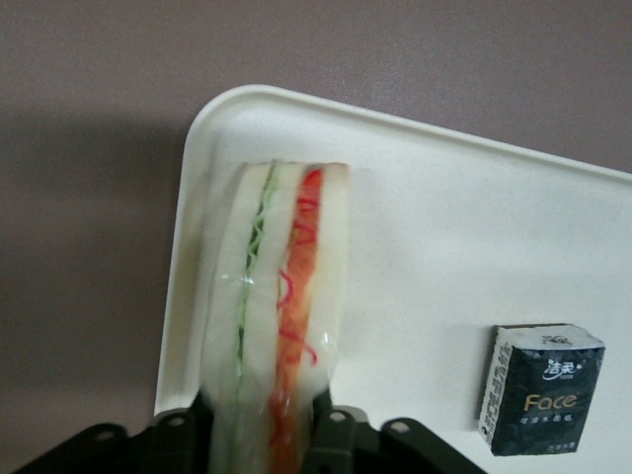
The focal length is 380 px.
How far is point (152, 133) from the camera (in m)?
0.182
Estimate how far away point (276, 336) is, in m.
0.128
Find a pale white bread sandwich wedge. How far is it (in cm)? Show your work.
Position in the image: (276, 295)
Edge pixels: (209, 309), (340, 327)
Size in the image = sqrt((340 - 209)**2 + (327 - 309)**2) = 132 px
Physical size ~ 4.7 cm
Depth = focal length * physical size / size in the image = 380 * 4.7 / 132 = 13.5 cm
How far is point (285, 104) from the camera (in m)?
0.184
